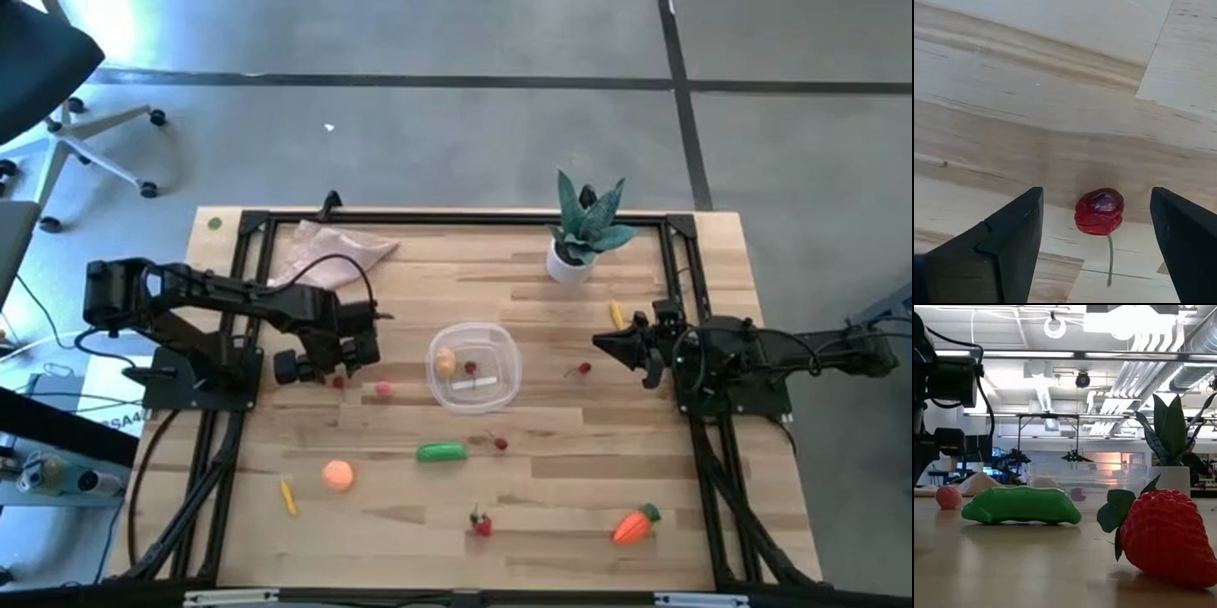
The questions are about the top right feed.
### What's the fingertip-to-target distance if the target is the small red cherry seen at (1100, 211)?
0.5 cm

